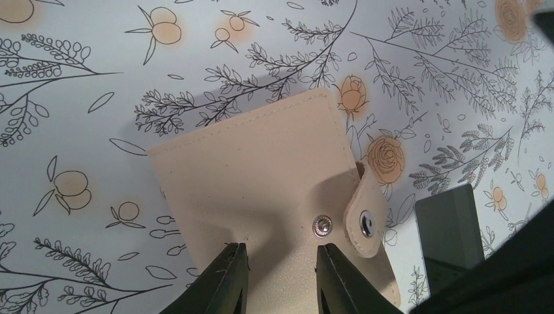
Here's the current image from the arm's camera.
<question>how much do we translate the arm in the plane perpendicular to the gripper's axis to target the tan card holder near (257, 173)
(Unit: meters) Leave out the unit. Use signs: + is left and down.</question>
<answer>0.010, -0.023</answer>
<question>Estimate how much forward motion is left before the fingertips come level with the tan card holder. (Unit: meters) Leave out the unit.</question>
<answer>0.017</answer>
